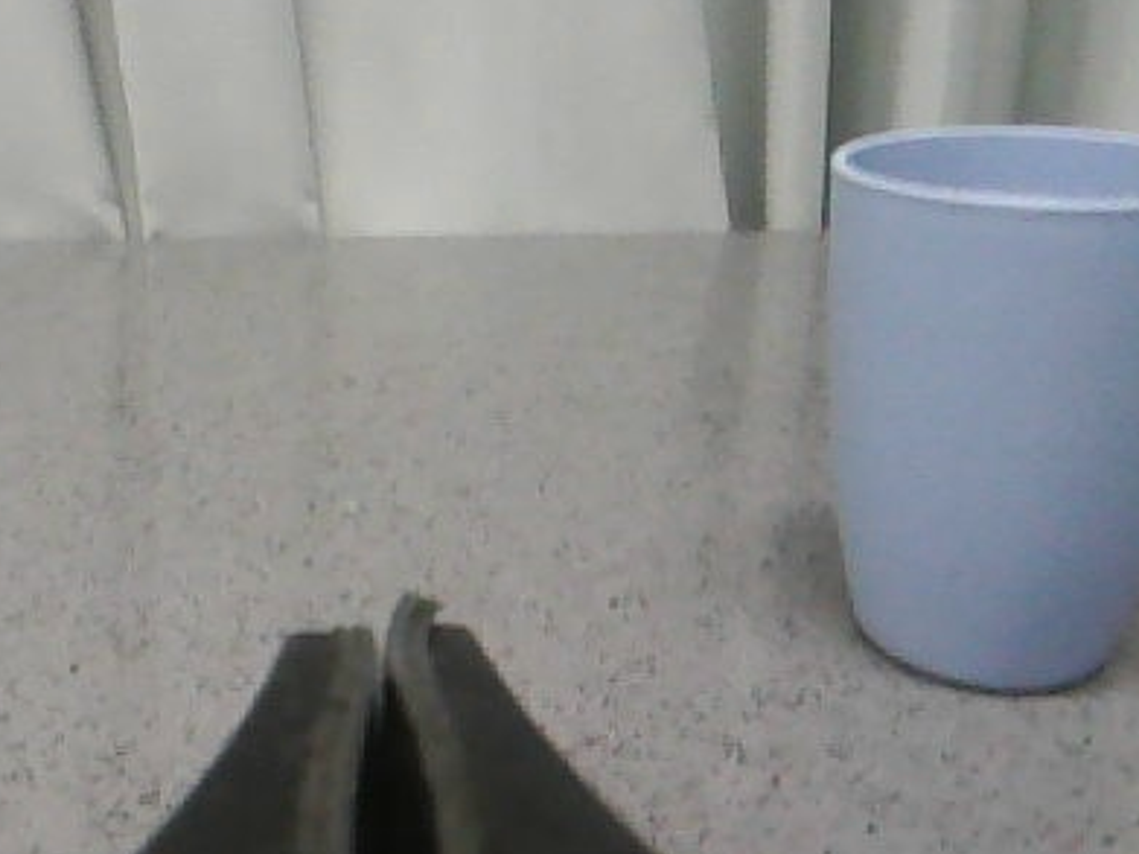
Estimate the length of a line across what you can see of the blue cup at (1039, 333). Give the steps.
Real size ≈ 12.3 cm
Edges: (1028, 690), (1047, 125)
Size in pixels = √((1047 - 1028)² + (690 - 125)²) = 565 px
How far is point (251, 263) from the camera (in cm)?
65.1
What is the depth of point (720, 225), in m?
0.686
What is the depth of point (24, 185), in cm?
68.7
